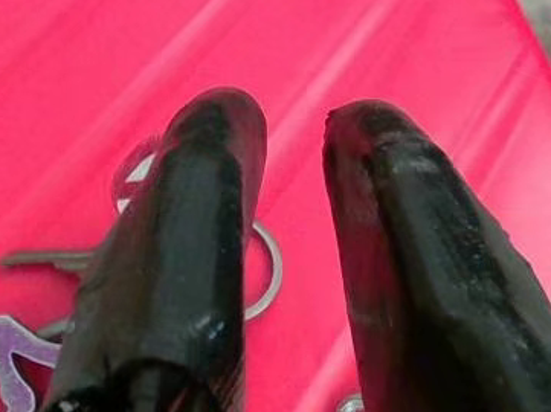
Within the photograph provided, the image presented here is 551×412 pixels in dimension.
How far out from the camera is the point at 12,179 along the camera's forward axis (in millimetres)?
188

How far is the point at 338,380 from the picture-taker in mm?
159

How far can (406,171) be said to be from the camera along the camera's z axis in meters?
0.069

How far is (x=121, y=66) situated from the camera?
20.6 centimetres

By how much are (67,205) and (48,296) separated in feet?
0.093

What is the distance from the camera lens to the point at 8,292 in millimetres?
172

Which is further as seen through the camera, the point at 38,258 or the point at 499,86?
the point at 499,86

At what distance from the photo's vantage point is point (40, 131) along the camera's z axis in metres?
0.195

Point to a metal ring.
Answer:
(261, 269)

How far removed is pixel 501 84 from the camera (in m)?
0.198

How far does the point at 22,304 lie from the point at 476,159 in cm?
13.7

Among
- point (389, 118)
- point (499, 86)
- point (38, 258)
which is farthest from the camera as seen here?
point (499, 86)

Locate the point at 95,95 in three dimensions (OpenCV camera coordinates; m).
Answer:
(-0.061, -0.037, 0.201)

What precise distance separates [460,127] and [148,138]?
0.098 meters

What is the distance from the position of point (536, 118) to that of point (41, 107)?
0.159 m

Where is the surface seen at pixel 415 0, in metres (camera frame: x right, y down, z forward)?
(0.050, -0.074, 0.215)

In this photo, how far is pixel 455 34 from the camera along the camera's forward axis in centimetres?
20.8

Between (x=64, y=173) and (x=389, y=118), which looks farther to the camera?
(x=64, y=173)
